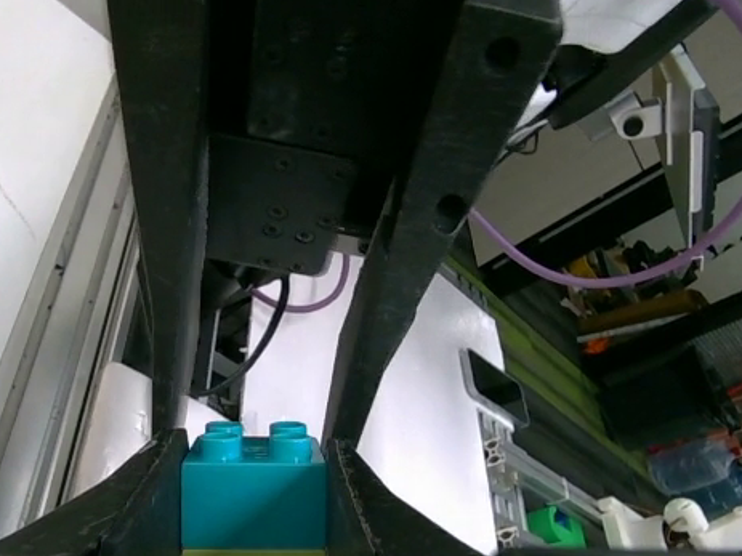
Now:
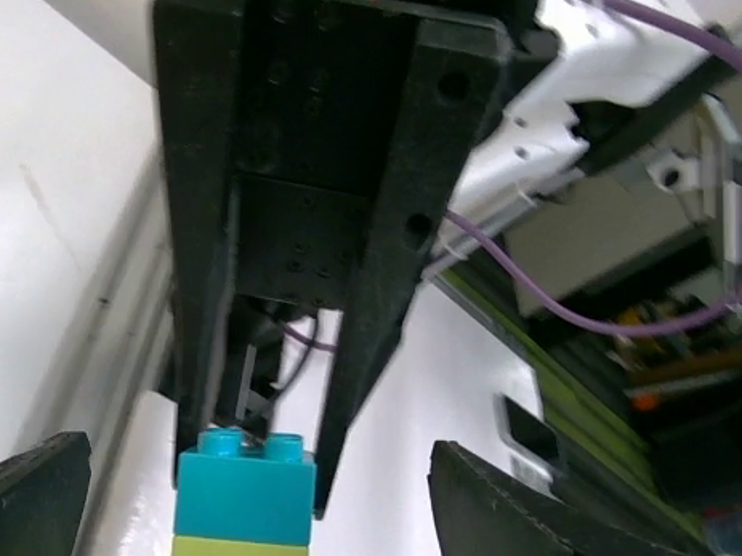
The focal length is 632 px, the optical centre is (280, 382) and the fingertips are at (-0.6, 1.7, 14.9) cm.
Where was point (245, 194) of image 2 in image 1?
[214, 156]
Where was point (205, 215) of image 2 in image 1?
[175, 183]
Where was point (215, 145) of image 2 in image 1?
[182, 106]
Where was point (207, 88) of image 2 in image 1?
[173, 42]
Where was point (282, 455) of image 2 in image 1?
[290, 455]
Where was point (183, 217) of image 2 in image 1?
[150, 186]
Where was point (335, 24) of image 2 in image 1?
out of view
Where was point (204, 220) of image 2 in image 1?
[173, 189]
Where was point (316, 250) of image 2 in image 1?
[294, 214]
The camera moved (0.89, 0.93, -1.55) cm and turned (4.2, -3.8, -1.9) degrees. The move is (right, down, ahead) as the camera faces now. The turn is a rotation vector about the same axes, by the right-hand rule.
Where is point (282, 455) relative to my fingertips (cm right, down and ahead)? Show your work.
Same point in image 1: (290, 455)
Lens distortion: small
Corrected for the turn = (290, 455) rotated by (-4.2, 3.8, 1.9) degrees = (329, 504)
Shift in y = 504 − 455 = 49 px
Pixels from centre = 504 − 382 = 122 px
Depth = (focal length × move down − pixels from centre × move ahead) ÷ shift = (632 × 0.93 − 122 × (-1.55)) ÷ 49 = (587.76 − (-189.1)) ÷ 49 = 776.86 ÷ 49 = 15.9 cm
Right of the camera = (x − centre x) × depth ÷ focal length = (282 − 280) × 15.9 ÷ 632 = 0.1 cm
Down from the camera = (y − centre y) × depth ÷ focal length = (455 − 382) × 15.9 ÷ 632 = 1.8 cm
From the fingertips = (right, down, depth) − fingertips = (0.1, 1.8, 15.9) − (-0.6, 1.7, 14.9) = (0.7, 0.1, 1.0) cm
Between the fingers? yes
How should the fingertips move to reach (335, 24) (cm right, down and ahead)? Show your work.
Same point in image 1: out of view, so can't triangulate
Depth ≈ 14.6 cm
Right of the camera = (x − centre x) × depth ÷ focal length = (335 − 280) × 14.6 ÷ 632 = 1.3 cm
Down from the camera = (y − centre y) × depth ÷ focal length = (24 − 382) × 14.6 ÷ 632 = -8.3 cm
From the fingertips = (right, down, depth) − fingertips = (1.3, -8.3, 14.6) − (-0.6, 1.7, 14.9) = (1.9, -10.0, -0.3) cm
Between the fingers? no
